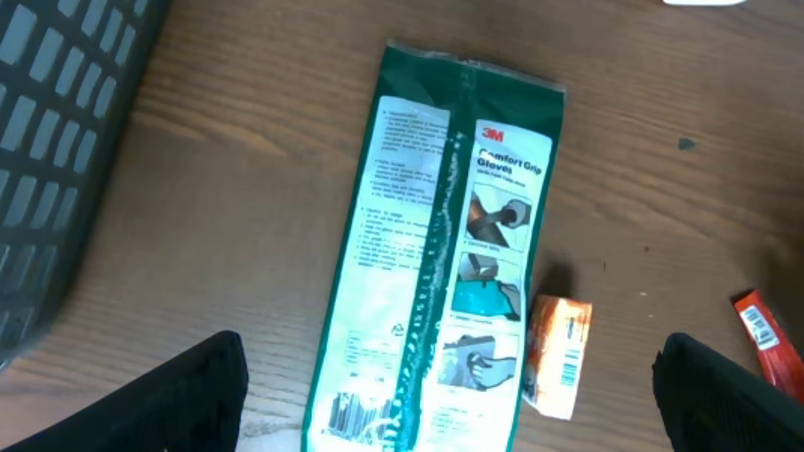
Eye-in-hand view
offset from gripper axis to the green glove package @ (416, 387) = 20 millimetres to the left; 179 millimetres down
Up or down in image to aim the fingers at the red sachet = down
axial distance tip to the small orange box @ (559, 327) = 177 millimetres
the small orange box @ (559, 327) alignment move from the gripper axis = 74 millimetres to the right; 152 millimetres down
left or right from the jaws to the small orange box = right
